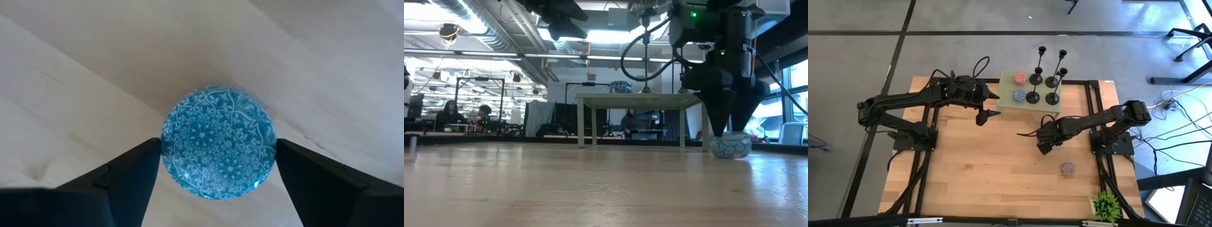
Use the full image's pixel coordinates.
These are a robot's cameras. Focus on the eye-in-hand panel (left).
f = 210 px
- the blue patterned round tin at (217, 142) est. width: 0.060 m
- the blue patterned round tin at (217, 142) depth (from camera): 0.105 m
